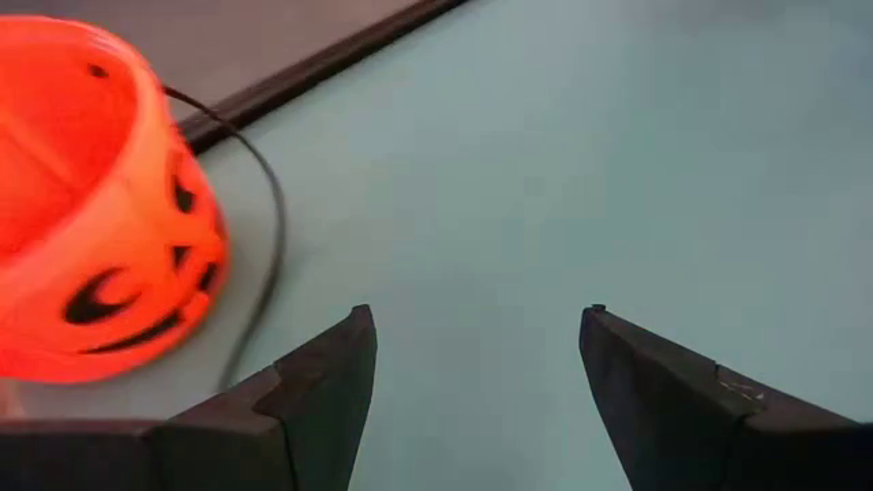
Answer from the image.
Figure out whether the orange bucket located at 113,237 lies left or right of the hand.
left
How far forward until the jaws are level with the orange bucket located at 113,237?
7.4 centimeters
